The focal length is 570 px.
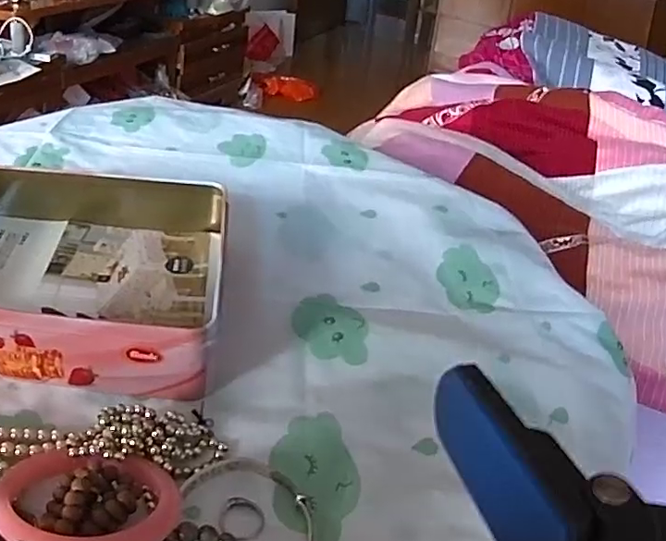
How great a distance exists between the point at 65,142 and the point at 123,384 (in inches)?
11.48

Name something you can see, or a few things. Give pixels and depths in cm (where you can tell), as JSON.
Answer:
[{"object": "silver bangle", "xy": [248, 533]}, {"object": "pink bangle", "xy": [83, 509]}, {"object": "open pink tin", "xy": [64, 278], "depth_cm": 32.8}]

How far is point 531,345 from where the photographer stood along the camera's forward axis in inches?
13.65

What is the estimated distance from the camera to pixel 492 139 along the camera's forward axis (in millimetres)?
842

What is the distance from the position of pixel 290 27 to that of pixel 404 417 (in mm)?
2928

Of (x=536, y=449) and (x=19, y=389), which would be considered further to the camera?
(x=19, y=389)

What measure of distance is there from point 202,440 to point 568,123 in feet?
2.510

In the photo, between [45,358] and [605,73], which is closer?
[45,358]

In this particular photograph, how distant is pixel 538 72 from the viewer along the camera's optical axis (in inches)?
47.78

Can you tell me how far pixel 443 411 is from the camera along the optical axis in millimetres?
111

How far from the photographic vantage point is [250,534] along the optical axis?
8.85 inches

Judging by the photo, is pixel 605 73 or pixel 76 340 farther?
pixel 605 73

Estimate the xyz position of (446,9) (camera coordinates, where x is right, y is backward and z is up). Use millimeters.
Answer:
(698, -2910, 1416)

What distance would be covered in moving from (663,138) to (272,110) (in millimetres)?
1735

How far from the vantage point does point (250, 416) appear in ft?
0.909

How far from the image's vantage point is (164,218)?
1.257 ft

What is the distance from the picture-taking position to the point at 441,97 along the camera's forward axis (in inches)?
40.01

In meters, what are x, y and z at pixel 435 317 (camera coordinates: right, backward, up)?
(0.067, -0.364, -0.031)
